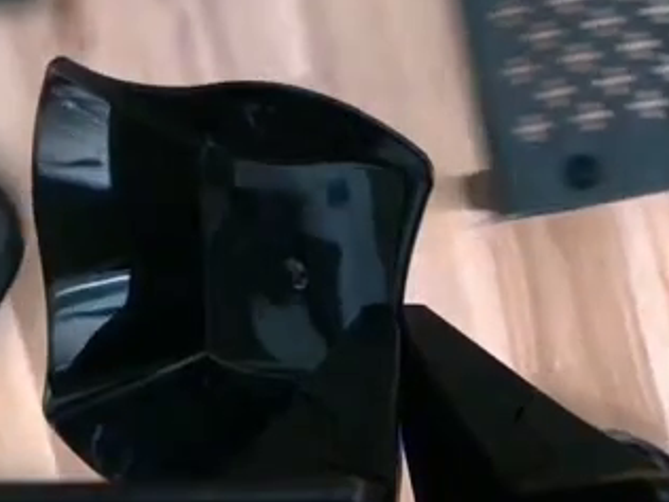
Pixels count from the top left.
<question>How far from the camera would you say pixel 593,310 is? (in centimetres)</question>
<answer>32.1 centimetres</answer>
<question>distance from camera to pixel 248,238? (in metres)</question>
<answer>0.130 metres</answer>
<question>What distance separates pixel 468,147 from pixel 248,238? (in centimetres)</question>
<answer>20.8 centimetres</answer>
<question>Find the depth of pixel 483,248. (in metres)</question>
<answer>0.322 metres</answer>
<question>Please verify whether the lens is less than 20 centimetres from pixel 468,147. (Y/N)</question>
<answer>N</answer>
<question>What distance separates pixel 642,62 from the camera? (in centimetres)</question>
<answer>17.8 centimetres</answer>
